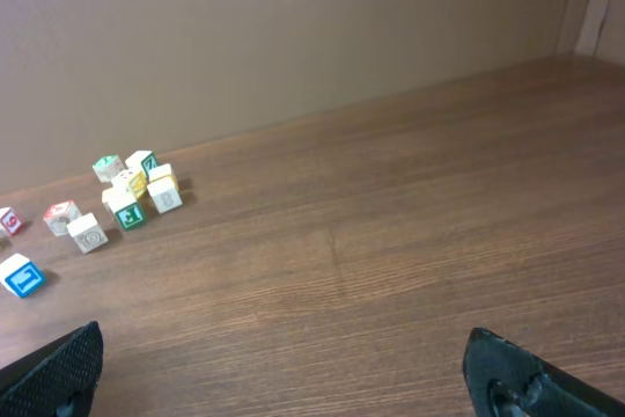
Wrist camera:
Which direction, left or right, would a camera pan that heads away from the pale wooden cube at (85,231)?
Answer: Right.
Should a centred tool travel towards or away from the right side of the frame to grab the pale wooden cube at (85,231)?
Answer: Away from.
